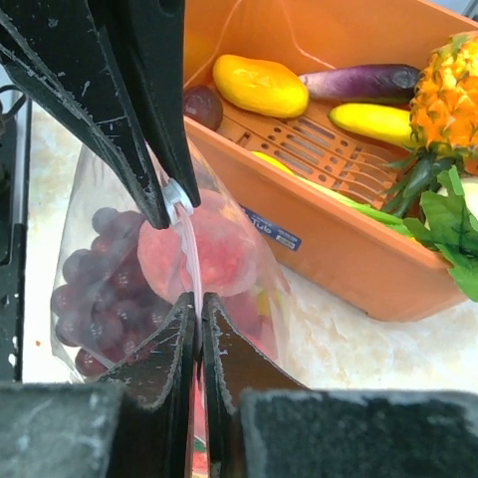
Question: In normalised coordinates running from -1 at the right edge to +1 at the left edge, is the purple eggplant near (368, 84)'s horizontal coordinate negative or positive? Format: JSON
Answer: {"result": "negative"}

Question: To swap the purple eggplant near (368, 84) and the pineapple near (477, 100), which way should someone at the camera slide the purple eggplant near (368, 84), right or left? Format: JSON
Answer: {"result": "right"}

Question: Which of the image's two halves, right or left, should you print if you want the part of the orange basket near (371, 266) out of the print? Format: JSON
Answer: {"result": "left"}

Question: Is the claim 'the pineapple near (477, 100) is not on the right side of the photo' correct? Format: JSON
Answer: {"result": "no"}

